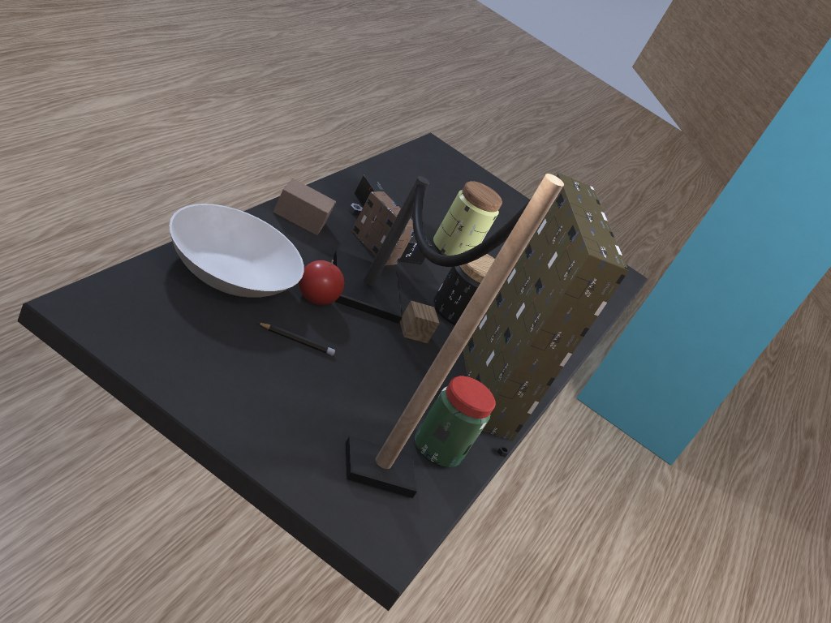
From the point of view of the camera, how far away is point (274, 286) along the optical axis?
4.583ft

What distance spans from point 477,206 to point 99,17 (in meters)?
2.34

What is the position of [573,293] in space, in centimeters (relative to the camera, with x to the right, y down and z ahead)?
(18.9, -2.2, 126.1)

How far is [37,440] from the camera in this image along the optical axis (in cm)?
195.1

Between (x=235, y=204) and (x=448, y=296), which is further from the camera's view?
(x=235, y=204)

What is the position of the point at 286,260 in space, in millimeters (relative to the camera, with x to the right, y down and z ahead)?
(-176, -69, 1434)

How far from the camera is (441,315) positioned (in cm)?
156.3

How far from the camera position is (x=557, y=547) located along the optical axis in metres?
2.39

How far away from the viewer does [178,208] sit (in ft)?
9.22

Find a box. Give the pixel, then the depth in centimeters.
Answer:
[304, 206], 156.8 centimeters

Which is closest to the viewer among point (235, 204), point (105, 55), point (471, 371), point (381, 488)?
point (381, 488)

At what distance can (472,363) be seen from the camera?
57.53 inches

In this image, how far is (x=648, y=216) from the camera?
442.7 cm

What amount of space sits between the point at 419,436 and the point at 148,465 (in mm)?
925

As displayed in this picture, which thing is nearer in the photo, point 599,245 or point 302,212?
point 599,245

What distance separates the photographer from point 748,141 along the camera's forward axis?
5.21 m

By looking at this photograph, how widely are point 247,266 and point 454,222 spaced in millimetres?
402

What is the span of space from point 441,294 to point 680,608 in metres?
1.25
